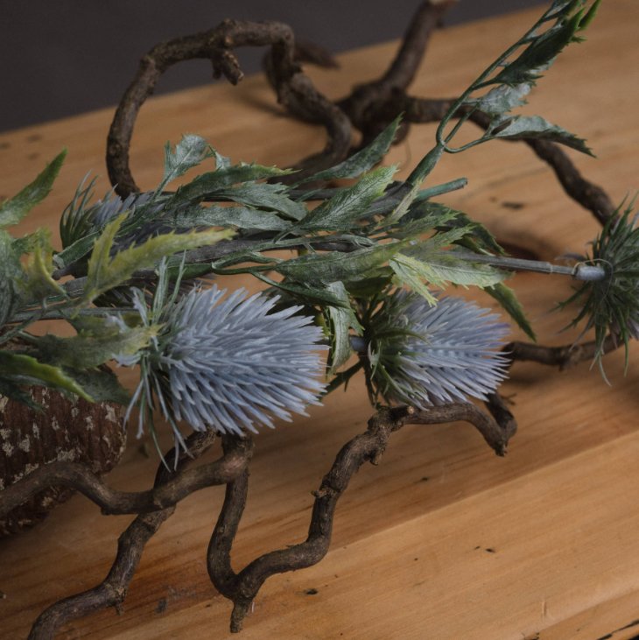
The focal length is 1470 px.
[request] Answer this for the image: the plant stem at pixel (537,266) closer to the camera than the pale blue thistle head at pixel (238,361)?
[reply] no
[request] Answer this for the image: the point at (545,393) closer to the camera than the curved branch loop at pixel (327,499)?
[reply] no
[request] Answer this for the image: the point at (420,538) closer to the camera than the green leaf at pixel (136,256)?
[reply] no
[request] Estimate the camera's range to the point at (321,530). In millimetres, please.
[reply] 480 millimetres
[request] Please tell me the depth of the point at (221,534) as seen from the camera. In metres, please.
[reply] 0.478 metres
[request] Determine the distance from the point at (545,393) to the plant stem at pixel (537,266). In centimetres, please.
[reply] 9.7 centimetres
